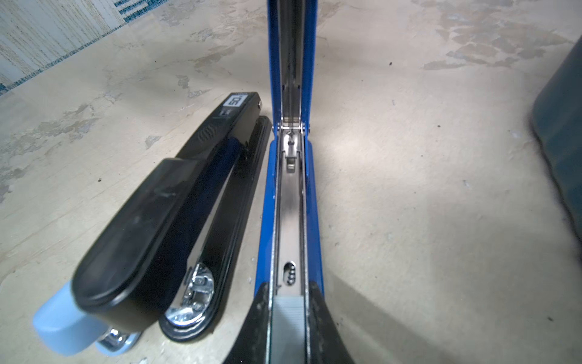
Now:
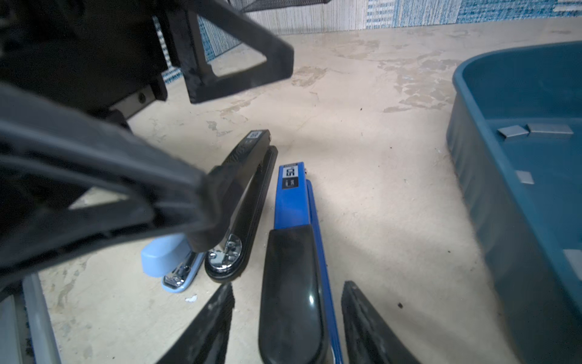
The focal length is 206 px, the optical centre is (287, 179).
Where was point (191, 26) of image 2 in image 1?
moved
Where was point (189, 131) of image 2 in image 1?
[152, 89]
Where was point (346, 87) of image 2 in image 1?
[367, 30]
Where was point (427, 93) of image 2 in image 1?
[487, 42]
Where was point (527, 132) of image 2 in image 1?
out of view
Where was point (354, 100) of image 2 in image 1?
[380, 50]
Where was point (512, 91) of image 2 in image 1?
out of view
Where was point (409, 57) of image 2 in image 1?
out of view
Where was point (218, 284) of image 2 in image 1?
[179, 346]
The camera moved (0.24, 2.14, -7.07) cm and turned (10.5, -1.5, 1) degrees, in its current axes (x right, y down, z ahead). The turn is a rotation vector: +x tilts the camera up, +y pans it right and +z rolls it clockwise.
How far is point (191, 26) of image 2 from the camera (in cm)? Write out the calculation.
Same point in image 1: it moved, so can't triangulate
Depth ≈ 11.4 cm
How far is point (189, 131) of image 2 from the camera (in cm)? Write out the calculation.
Same point in image 1: (152, 89)
Lens distortion: small, but non-square pixels can throw off triangulation
Depth ≈ 34.7 cm
